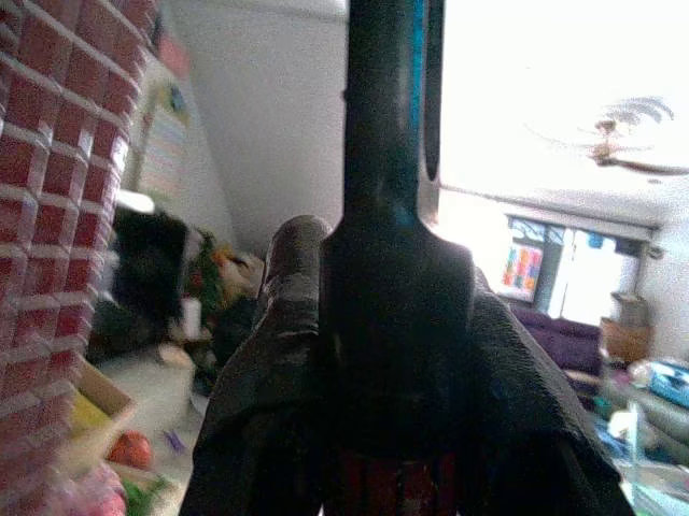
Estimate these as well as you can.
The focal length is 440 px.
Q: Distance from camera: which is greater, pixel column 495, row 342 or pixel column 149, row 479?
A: Pixel column 149, row 479.
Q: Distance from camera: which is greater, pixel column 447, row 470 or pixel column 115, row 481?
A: Pixel column 115, row 481.
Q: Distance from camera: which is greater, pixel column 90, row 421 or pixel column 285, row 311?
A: Pixel column 90, row 421.
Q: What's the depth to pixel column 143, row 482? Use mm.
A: 909 millimeters.
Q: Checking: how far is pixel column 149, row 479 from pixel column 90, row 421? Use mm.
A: 173 millimeters.
